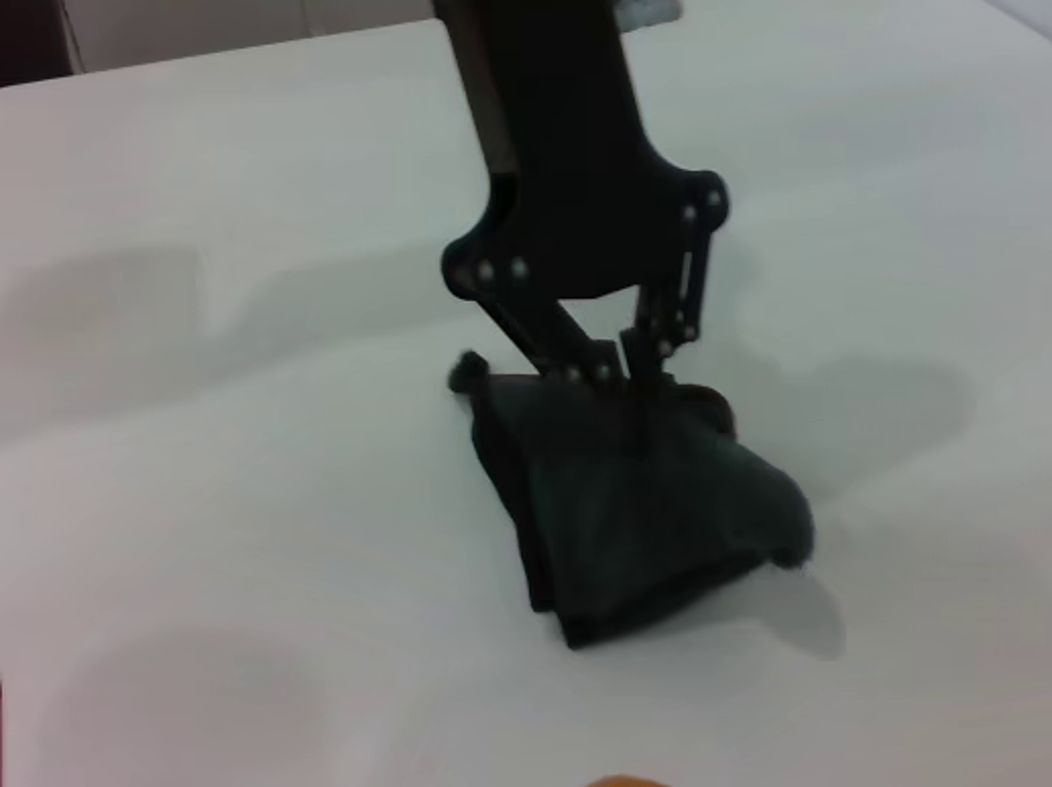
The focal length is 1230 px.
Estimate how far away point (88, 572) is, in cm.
40.1
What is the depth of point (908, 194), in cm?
58.9
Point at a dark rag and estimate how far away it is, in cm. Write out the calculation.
Location: (637, 501)
Opposite edges: (507, 508), (732, 425)
Size in pixels = sqrt((732 - 507)^2 + (508 - 425)^2) = 240 px
True size: about 8.2 cm
Distance from the camera = focal length * true size / size in pixels = 1230 * 8.2 / 240 = 42.0 cm
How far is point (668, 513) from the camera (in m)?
0.378
